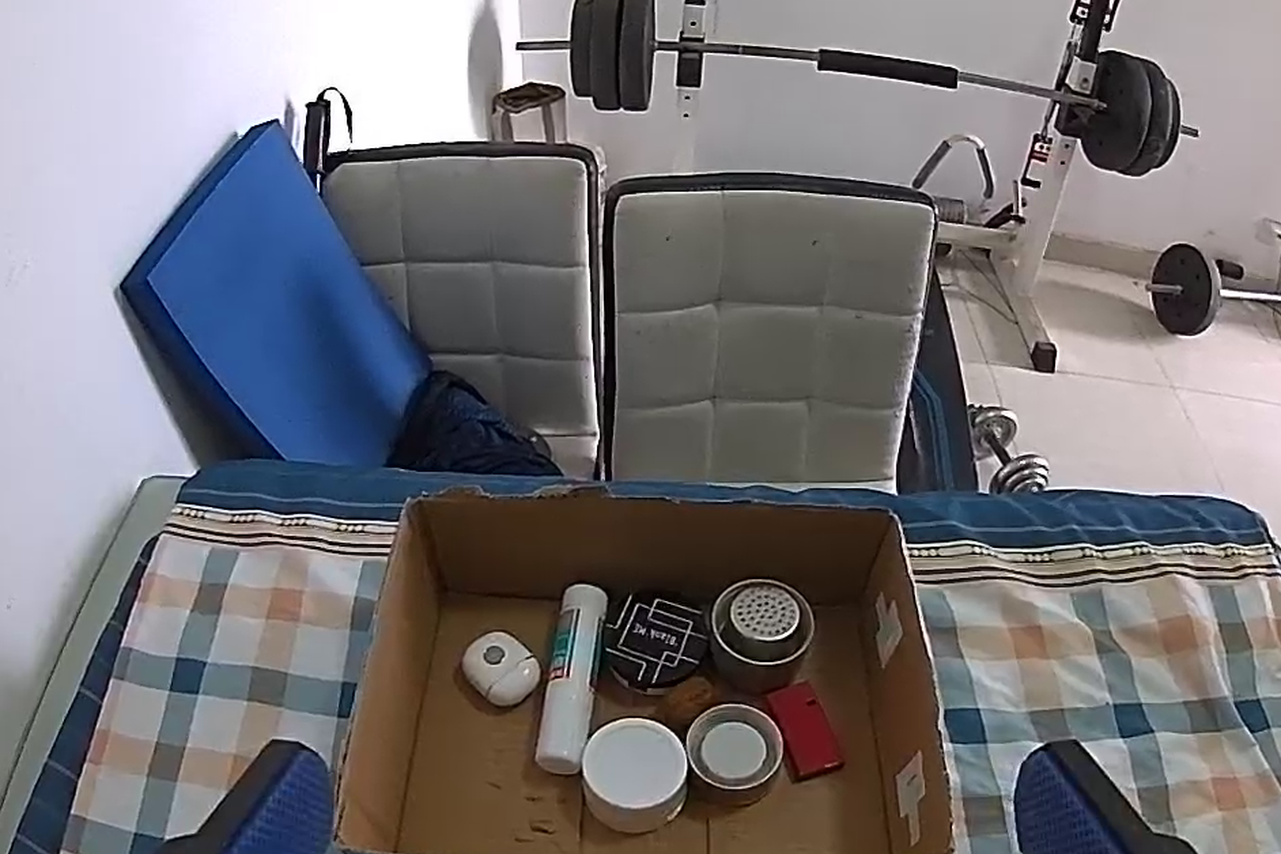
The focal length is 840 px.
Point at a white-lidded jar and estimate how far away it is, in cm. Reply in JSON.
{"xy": [634, 771], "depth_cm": 50.7}
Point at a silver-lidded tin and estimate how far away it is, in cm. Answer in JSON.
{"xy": [736, 755], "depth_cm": 52.9}
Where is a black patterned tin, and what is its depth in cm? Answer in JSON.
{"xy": [658, 642], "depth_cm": 58.4}
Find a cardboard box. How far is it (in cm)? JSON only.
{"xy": [645, 850], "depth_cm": 50.4}
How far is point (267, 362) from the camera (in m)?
0.84
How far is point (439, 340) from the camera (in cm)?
112.9
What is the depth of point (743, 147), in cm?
224.5
